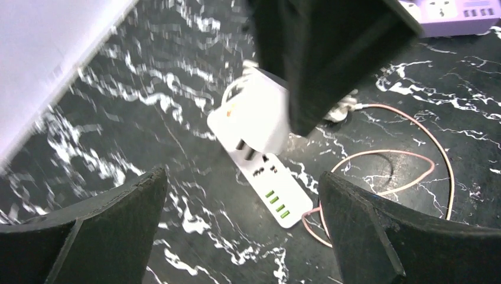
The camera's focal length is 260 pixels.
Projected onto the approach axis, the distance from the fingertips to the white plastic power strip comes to 7 cm.
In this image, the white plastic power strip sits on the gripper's right.
